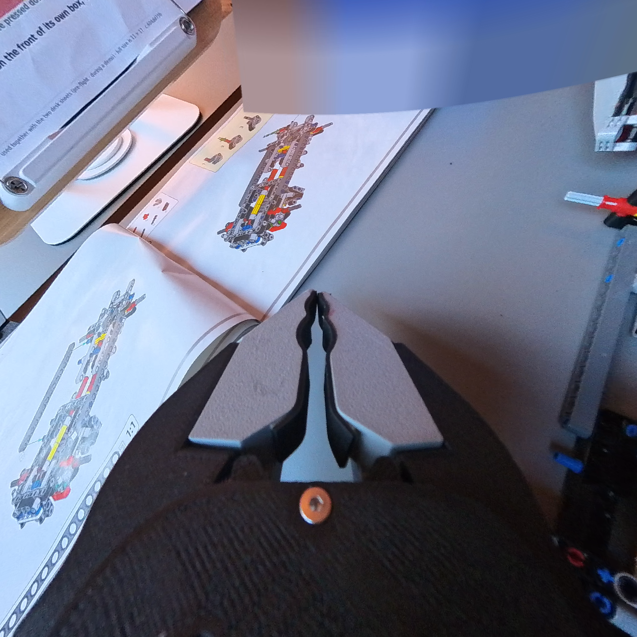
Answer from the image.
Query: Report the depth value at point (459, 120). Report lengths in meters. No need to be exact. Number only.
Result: 0.21
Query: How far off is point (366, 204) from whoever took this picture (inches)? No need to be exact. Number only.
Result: 8
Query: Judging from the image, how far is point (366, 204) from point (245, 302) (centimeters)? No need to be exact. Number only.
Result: 12
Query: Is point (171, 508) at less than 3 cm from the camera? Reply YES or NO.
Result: NO.
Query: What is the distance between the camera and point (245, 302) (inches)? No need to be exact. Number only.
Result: 8
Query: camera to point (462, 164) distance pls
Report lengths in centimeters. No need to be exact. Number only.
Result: 20
